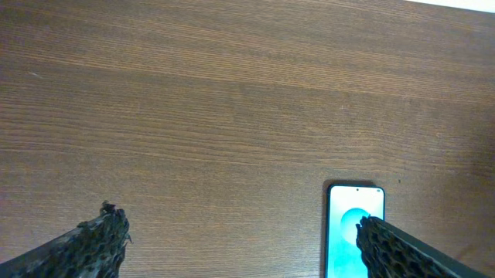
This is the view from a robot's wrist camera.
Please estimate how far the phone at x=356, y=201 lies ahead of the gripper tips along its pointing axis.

18.4 cm

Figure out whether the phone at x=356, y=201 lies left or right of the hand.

right

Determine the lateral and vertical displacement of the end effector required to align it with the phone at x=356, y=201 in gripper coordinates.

right: 14.1 cm / down: 14.1 cm

